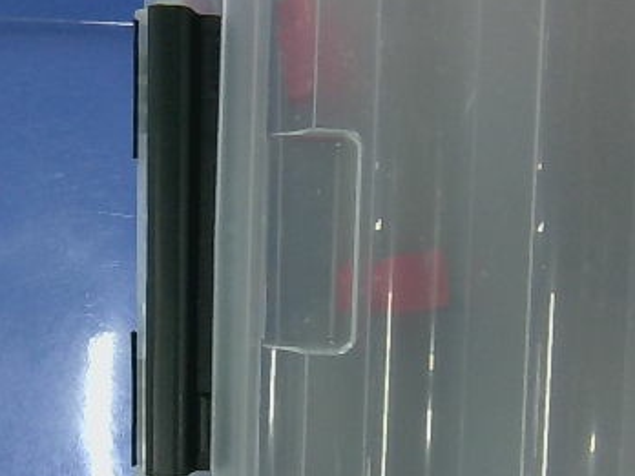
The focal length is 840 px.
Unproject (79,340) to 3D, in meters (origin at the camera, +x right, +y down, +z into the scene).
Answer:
(-0.139, 0.060, 0.487)

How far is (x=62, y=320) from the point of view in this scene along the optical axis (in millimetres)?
487

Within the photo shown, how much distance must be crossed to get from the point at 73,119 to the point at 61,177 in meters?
0.03

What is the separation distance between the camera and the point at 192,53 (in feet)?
1.06

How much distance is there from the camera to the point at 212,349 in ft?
1.05

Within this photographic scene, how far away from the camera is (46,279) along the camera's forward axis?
1.601 feet

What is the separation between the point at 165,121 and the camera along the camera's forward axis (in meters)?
0.32

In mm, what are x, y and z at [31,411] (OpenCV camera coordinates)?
(-168, 102, 485)

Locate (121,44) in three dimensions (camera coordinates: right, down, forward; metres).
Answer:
(-0.113, -0.110, 0.494)

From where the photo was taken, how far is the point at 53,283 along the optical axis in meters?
0.49

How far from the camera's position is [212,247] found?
1.059 feet

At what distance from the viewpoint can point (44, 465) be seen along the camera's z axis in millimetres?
485

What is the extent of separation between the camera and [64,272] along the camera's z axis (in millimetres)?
488

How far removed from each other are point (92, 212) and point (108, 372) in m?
0.09
